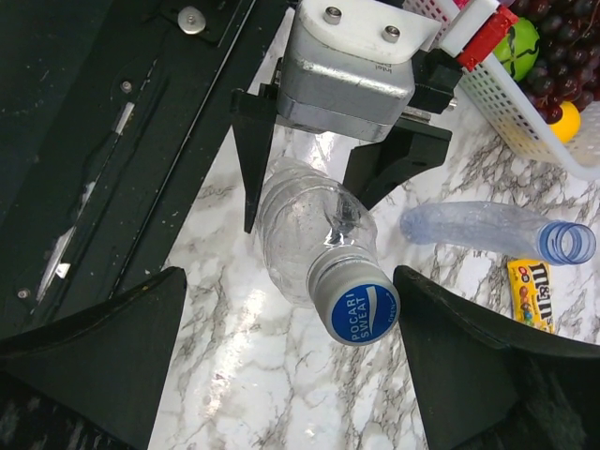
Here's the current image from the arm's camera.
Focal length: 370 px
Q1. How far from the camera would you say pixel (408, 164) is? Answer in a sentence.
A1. The image puts pixel (408, 164) at a depth of 19.2 centimeters.

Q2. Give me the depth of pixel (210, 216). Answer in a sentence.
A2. The camera is separated from pixel (210, 216) by 41.4 centimeters.

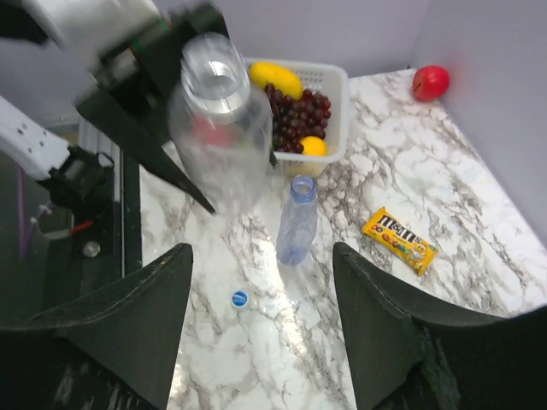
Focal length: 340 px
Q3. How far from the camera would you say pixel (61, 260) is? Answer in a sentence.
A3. The image puts pixel (61, 260) at a depth of 58.3 centimeters.

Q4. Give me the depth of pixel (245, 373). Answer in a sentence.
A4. The camera is separated from pixel (245, 373) by 49.3 centimeters.

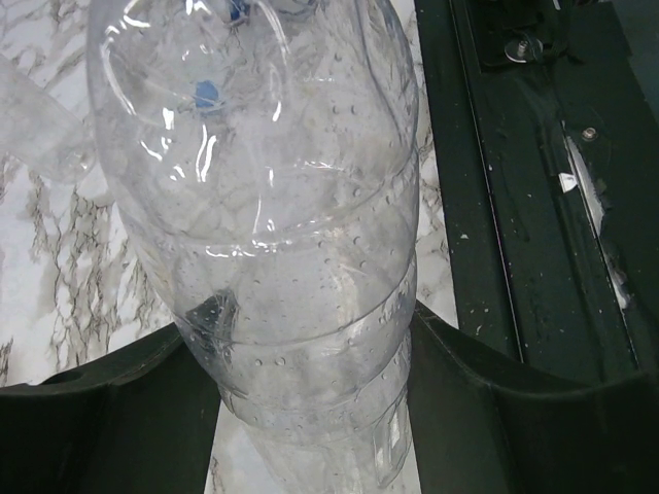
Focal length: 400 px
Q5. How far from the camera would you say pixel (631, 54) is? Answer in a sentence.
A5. The image puts pixel (631, 54) at a depth of 32.1 centimeters.

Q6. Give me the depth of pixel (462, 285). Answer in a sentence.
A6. The camera is separated from pixel (462, 285) by 28.6 centimeters.

